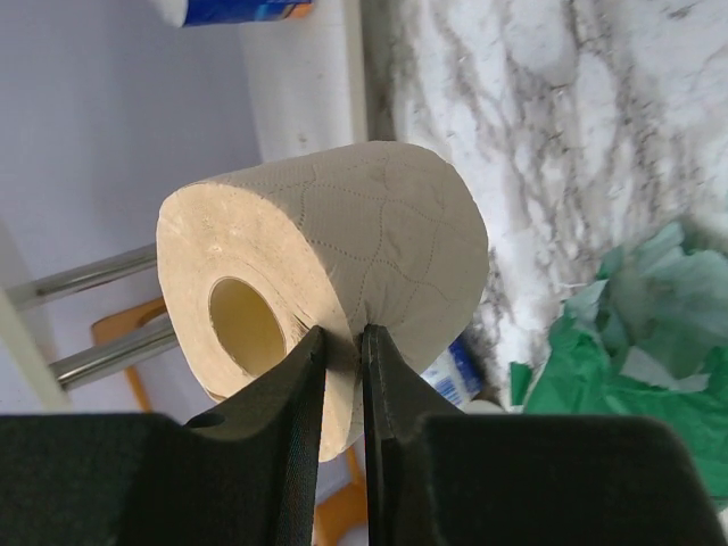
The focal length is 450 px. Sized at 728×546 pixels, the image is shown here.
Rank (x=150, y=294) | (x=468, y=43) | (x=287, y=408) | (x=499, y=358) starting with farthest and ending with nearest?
(x=150, y=294)
(x=499, y=358)
(x=468, y=43)
(x=287, y=408)

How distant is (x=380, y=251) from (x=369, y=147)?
6.1 centimetres

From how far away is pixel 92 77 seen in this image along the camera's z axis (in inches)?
19.08

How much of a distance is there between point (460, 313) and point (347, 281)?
0.063 meters

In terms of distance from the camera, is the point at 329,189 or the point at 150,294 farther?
the point at 150,294

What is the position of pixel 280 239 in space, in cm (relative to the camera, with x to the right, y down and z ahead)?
(-2.7, -1.2, 13.7)

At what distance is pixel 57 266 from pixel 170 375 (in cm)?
19.5

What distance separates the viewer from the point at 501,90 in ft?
1.065

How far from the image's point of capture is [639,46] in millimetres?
245

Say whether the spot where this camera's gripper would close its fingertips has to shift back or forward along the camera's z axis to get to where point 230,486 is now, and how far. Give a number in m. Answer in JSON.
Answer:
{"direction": "back", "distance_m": 0.101}

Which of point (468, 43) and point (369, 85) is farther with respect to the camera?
point (369, 85)

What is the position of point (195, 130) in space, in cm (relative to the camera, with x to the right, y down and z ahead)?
(-21.7, -18.6, 55.4)

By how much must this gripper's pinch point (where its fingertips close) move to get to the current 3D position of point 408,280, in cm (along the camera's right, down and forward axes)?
(2.1, -1.8, 0.3)

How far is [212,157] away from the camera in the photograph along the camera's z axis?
0.573 m

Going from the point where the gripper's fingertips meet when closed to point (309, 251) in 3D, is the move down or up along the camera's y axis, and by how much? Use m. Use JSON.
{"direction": "up", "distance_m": 0.026}

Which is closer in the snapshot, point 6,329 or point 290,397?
point 290,397

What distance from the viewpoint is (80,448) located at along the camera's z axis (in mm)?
32

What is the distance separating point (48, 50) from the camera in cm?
45.8

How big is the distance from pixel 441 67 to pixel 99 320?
48.3 cm

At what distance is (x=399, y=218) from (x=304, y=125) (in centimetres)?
32.1

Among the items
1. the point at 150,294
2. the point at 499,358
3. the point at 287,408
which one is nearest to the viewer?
the point at 287,408

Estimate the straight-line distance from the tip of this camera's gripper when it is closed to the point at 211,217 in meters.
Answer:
0.061

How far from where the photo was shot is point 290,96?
438 mm

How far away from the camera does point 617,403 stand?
0.242 metres

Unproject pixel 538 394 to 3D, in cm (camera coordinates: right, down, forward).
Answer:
(12.4, 8.4, 32.4)

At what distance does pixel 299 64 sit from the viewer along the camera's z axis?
0.404 m

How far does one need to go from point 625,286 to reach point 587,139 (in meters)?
0.098
